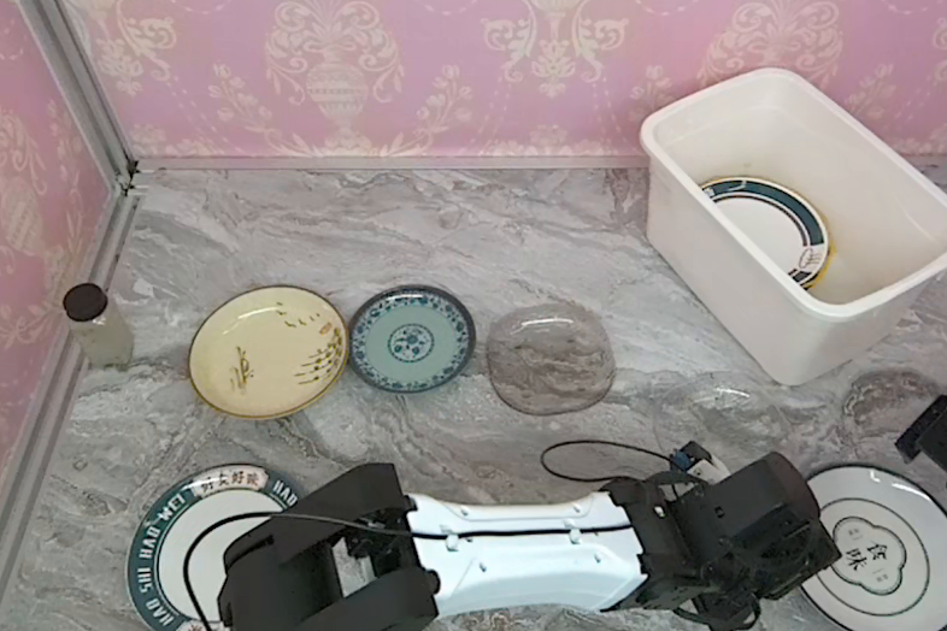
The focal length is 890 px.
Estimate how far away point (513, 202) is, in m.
1.20
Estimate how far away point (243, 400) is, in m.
0.99
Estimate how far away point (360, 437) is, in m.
0.98
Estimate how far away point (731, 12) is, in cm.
108.6
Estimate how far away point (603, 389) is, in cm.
100.1
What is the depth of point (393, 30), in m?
1.10
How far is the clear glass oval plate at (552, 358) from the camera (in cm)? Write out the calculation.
Physical span ≈ 15.3 cm
Opposite edges: (487, 358), (618, 358)
Apparent span = 618 − 487 = 131 px
Distance = focal length × physical span / apparent span = 890 × 15.3 / 131 = 103.9 cm
